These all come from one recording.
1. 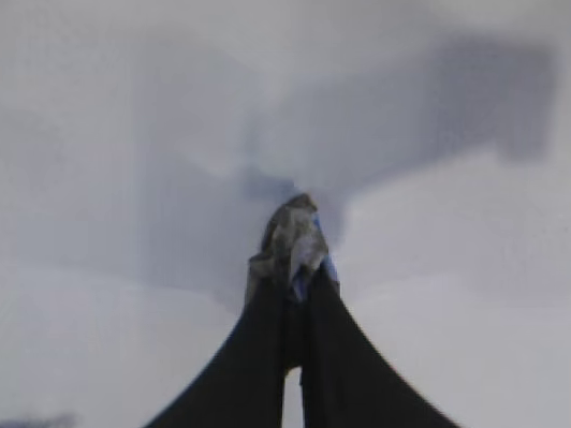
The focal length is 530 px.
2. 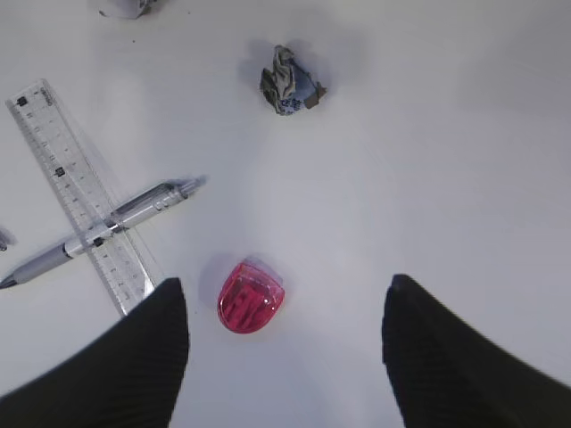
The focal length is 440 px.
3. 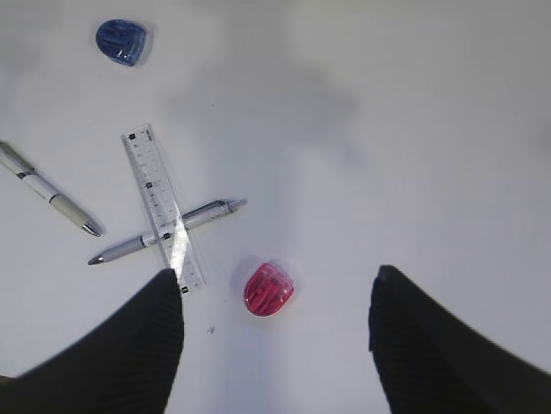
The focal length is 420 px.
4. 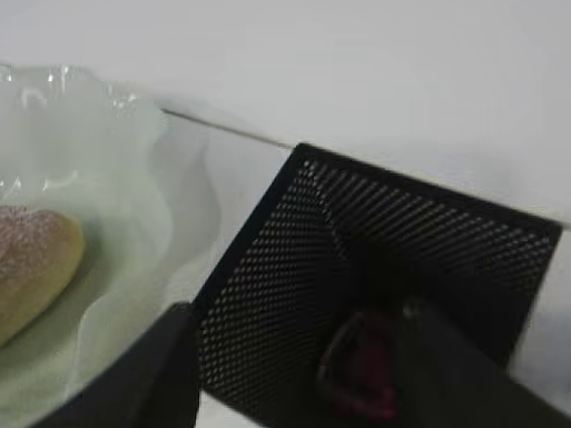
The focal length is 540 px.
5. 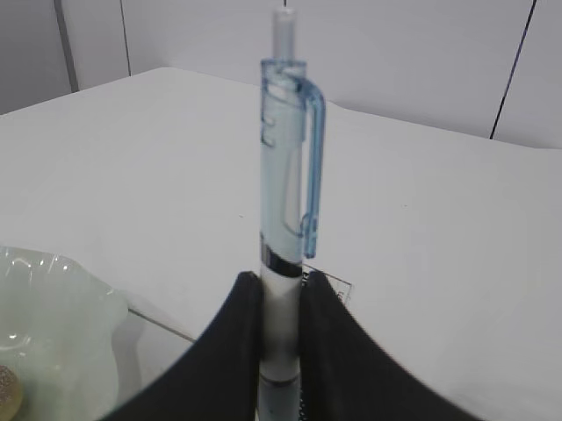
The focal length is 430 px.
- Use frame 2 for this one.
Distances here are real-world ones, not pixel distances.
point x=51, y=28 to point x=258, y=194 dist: 16.3 centimeters
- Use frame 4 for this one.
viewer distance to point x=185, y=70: 35.9 centimeters
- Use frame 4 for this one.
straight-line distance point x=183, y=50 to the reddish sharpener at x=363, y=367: 25.5 centimeters
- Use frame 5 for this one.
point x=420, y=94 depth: 74.5 centimeters
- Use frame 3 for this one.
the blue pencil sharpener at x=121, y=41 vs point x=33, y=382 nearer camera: Point x=33, y=382
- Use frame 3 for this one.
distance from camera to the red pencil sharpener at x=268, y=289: 36.5 centimeters
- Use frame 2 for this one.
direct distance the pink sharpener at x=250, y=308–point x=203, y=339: 4.7 centimeters
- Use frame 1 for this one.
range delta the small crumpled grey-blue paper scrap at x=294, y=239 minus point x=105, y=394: -3.1 centimeters
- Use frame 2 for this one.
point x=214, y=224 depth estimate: 28.7 centimeters
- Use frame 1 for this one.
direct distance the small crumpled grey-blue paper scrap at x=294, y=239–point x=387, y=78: 4.2 centimeters
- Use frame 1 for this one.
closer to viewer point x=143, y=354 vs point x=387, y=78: Point x=387, y=78
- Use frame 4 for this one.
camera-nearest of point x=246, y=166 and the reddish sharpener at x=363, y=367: The reddish sharpener at x=363, y=367
